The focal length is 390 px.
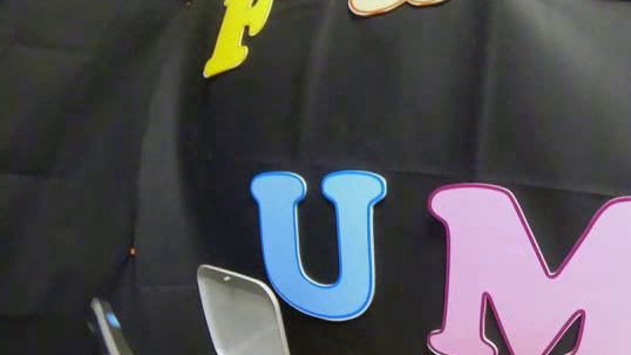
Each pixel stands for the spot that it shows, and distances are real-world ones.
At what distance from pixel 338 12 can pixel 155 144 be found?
651 mm

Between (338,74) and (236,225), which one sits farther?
(236,225)

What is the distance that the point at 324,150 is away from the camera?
26.31 inches

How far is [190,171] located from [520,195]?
0.872m

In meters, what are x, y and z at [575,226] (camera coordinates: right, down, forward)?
(0.305, 0.059, 0.358)

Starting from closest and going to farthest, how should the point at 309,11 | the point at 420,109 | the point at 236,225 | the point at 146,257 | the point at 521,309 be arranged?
1. the point at 521,309
2. the point at 420,109
3. the point at 309,11
4. the point at 236,225
5. the point at 146,257

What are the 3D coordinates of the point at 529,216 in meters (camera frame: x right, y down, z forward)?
(0.263, 0.050, 0.401)

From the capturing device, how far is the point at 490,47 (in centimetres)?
46.8

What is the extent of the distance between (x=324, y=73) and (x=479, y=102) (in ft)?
1.052

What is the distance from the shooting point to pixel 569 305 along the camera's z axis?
0.350 metres

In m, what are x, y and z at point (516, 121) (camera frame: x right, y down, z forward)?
(0.251, -0.093, 0.428)

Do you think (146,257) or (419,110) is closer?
(419,110)

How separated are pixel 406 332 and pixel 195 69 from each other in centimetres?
98.8

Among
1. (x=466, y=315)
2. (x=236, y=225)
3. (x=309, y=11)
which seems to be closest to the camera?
(x=466, y=315)

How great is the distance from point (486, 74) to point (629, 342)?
18.19 inches

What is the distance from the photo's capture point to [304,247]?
701 millimetres

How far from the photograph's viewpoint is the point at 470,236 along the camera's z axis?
0.457m

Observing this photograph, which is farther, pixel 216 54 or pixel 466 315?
pixel 216 54

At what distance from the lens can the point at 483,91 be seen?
1.532 feet

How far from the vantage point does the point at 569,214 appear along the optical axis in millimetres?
365

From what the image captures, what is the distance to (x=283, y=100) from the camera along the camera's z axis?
2.485 feet

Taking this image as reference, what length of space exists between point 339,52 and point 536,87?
377mm

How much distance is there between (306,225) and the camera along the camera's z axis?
69.2cm
